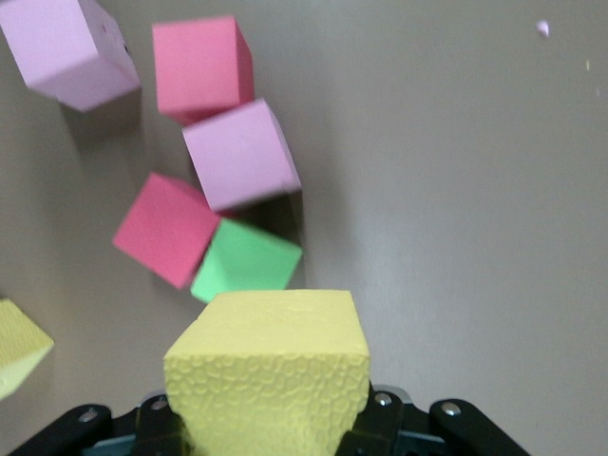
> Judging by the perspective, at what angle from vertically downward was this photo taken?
Approximately 5 deg.
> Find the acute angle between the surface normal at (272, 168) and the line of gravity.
Approximately 1 deg.
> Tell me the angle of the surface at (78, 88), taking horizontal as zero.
Approximately 89 deg.
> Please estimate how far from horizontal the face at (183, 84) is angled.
Approximately 1 deg.
